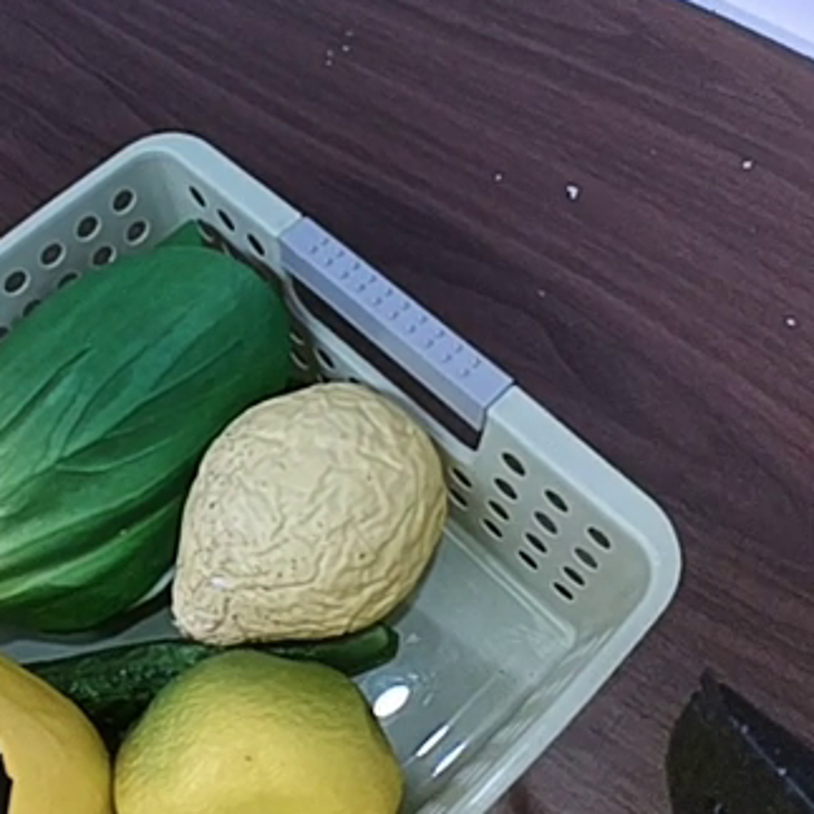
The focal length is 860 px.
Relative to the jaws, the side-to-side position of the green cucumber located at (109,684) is 66 mm to the left.
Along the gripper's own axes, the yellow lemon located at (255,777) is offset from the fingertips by 18 mm to the left, 84 mm down and 53 mm forward.
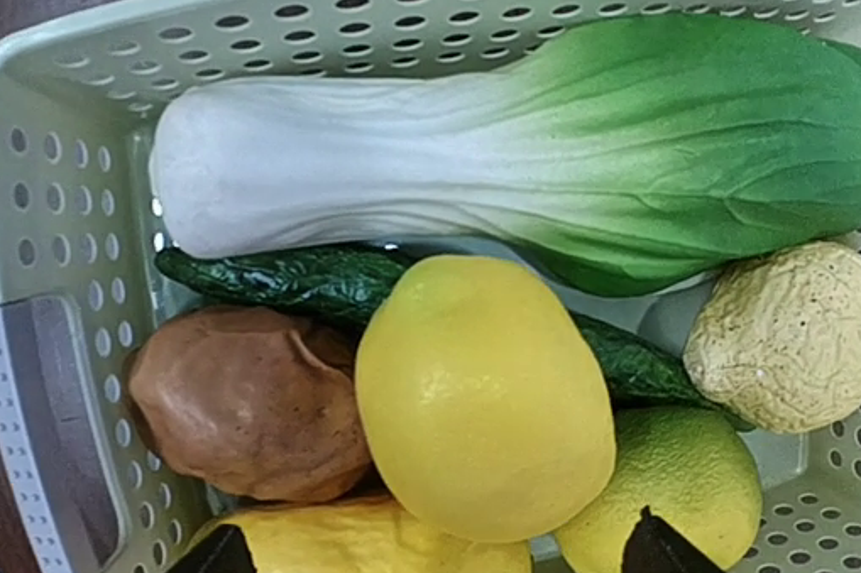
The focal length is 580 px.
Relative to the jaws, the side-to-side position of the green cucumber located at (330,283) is 31 mm to the left.
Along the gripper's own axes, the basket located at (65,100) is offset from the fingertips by 107 mm to the left, 71 mm up and 82 mm forward.
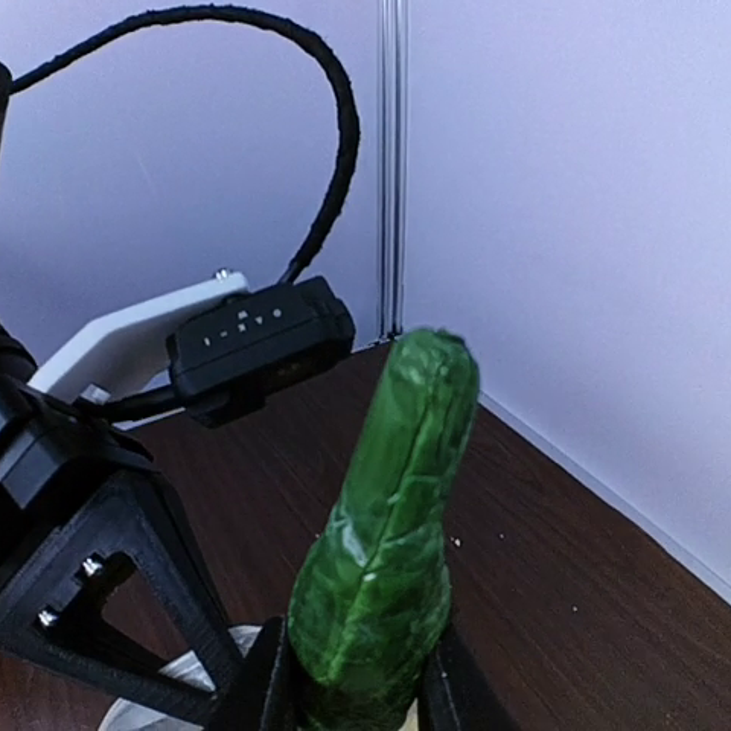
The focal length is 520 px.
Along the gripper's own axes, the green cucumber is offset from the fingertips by 1 mm to the right, 35 mm up and 19 mm back.
